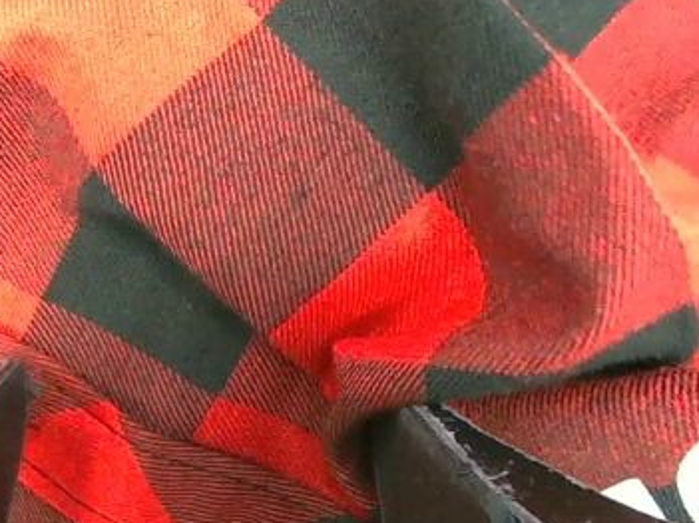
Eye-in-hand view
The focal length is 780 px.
(1) What's the straight-line gap from fingertip to the garment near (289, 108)? [millimetres]
Solution: 55
